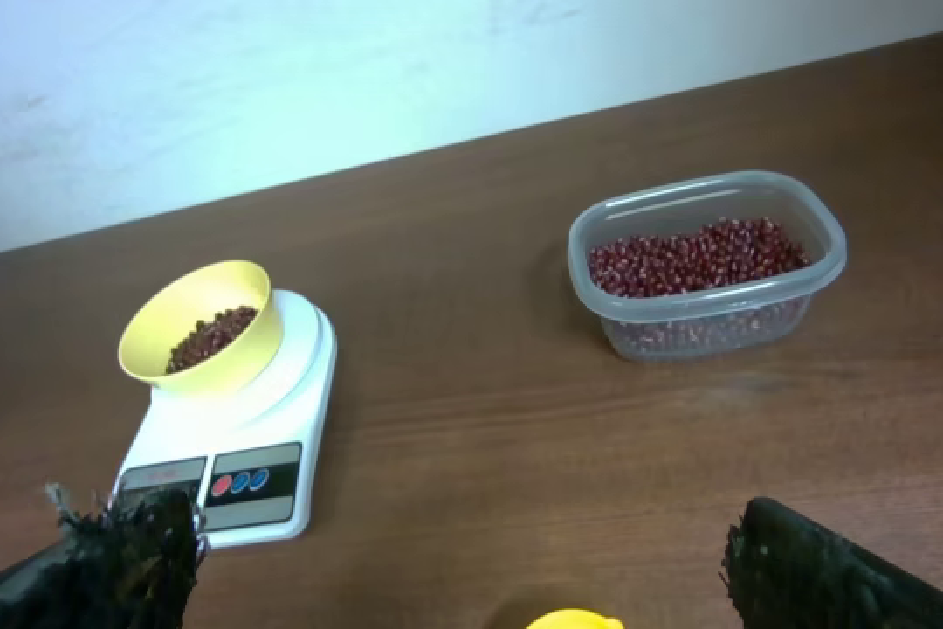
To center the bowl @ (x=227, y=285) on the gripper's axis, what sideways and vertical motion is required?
left: 20.3 cm, then down: 10.2 cm
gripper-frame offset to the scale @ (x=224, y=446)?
left: 17.7 cm, then down: 18.3 cm, then forward: 25.5 cm
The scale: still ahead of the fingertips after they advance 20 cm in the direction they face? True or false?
true
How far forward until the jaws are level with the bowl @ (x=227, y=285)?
36.2 cm
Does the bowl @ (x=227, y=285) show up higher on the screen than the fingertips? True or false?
true
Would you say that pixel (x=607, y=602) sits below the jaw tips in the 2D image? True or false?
true
